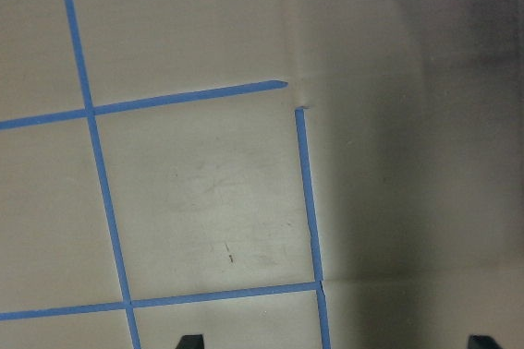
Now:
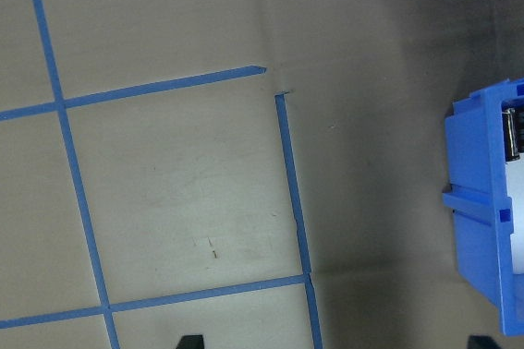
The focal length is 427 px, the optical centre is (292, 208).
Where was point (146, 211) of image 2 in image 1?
[168, 216]
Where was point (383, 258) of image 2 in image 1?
[394, 271]
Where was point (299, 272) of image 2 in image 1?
[311, 280]
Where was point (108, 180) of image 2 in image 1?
[133, 184]
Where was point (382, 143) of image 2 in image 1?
[398, 160]
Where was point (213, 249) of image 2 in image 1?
[229, 254]
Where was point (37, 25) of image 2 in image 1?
[69, 33]
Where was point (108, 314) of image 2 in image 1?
[130, 309]
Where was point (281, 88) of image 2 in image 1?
[301, 102]
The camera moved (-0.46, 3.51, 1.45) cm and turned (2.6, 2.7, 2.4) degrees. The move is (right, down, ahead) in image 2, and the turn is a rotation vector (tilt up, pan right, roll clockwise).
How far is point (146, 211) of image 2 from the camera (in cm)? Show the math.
Same point in image 1: (168, 216)
Lens distortion: small
Without the rotation = (168, 216) rotated by (-2.6, -2.7, -2.4) degrees = (146, 241)
Disparity in y = 241 - 211 = 30 px
Pixels from centre = 241 - 208 = 33 px
Depth = (focal length × move down - pixels from centre × move ahead) / disparity = (427 × 3.51 - 33 × 1.45) / 30 = (1498.77 - 47.85) / 30 = 1450.92 / 30 = 48.4 cm
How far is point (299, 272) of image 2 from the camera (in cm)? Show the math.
Same point in image 1: (311, 280)
Lens distortion: small
Without the rotation = (311, 280) rotated by (-2.6, -2.7, -2.4) degrees = (294, 300)
Disparity in y = 300 - 272 = 28 px
Pixels from centre = 300 - 208 = 92 px
Depth = (focal length × move down - pixels from centre × move ahead) / disparity = (427 × 3.51 - 92 × 1.45) / 28 = (1498.77 - 133.4) / 28 = 1365.37 / 28 = 48.8 cm
